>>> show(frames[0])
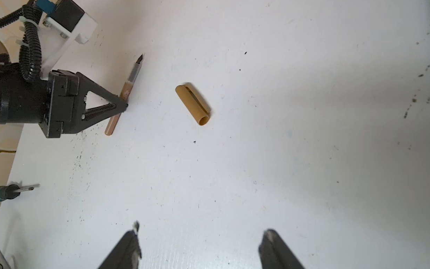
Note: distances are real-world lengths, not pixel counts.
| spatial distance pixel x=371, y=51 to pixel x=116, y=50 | 0.364 m |
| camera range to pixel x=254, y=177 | 0.211 m |
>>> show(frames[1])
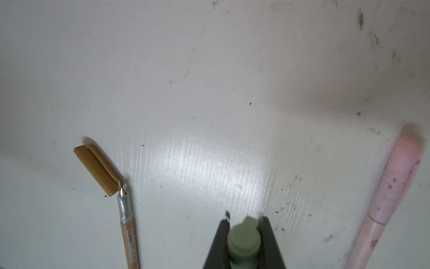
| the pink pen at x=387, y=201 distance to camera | 0.116 m |
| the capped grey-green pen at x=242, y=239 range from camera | 0.078 m |
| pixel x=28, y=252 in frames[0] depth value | 0.433 m |
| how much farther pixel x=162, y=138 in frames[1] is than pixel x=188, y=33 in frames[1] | 0.038 m |
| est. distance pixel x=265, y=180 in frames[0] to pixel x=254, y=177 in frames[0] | 0.010 m |
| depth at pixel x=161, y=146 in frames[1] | 0.188 m |
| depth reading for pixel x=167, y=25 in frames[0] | 0.316 m |
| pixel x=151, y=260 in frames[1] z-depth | 0.243 m |
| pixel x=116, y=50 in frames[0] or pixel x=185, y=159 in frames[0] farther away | Pixel x=116, y=50 in frames[0] |
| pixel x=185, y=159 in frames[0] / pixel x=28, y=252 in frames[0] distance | 0.402 m |
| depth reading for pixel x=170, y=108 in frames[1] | 0.172 m |
